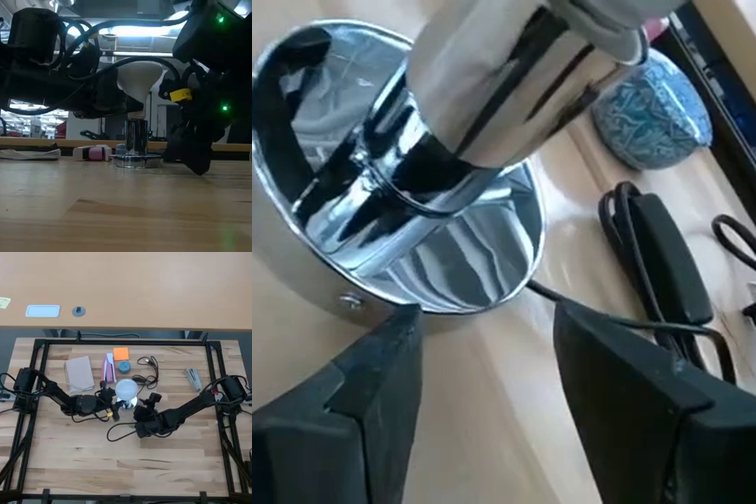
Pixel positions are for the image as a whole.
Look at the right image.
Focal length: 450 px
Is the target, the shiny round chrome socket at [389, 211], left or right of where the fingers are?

Left.

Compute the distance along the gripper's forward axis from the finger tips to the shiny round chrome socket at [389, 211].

0.4 inches.

